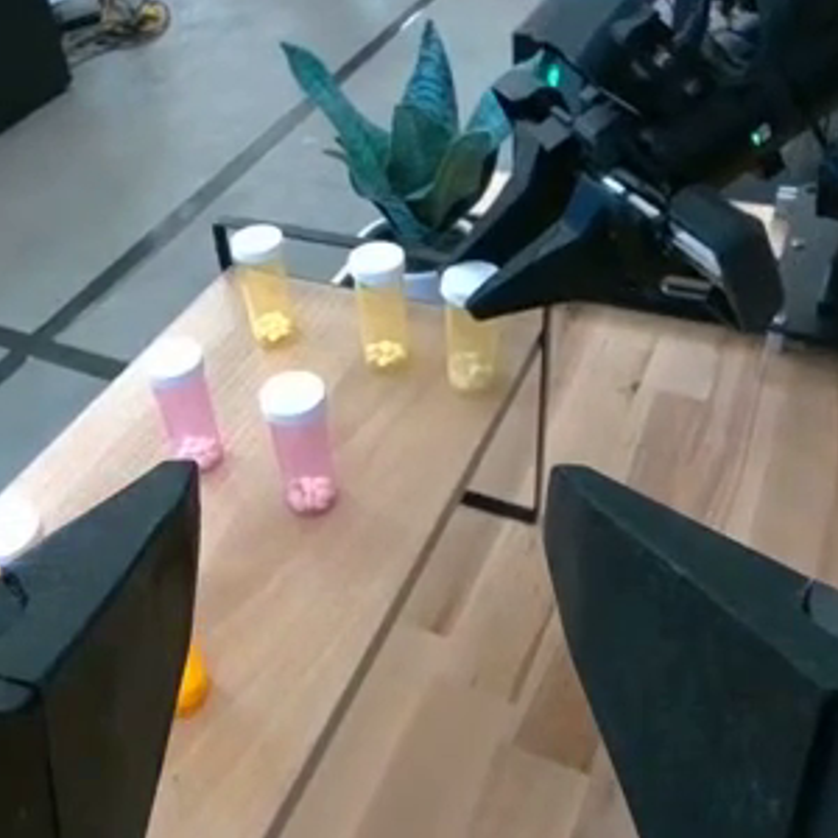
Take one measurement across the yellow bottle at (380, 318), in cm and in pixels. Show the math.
True size ≈ 6.5 cm
Opposite edges: (376, 243), (383, 369)
Size in pixels = √((383 - 376)² + (369 - 243)²) = 126 px
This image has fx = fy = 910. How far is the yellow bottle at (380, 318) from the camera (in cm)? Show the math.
Distance from the camera = focal length × true size / size in pixels = 910 × 6.5 / 126 = 46.9 cm
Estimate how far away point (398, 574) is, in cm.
36.2
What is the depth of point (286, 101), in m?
3.27
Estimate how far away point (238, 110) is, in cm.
328.2
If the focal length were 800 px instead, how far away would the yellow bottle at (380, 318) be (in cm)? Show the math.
Distance from the camera = focal length × true size / size in pixels = 800 × 6.5 / 126 = 41.3 cm
